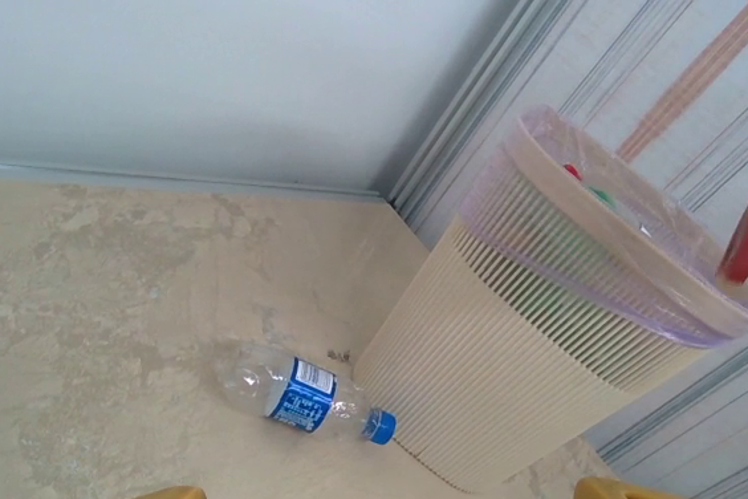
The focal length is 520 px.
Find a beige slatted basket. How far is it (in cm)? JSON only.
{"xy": [556, 304], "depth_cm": 38.2}
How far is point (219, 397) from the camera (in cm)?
44.6
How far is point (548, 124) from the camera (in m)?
0.516
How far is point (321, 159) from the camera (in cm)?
85.7
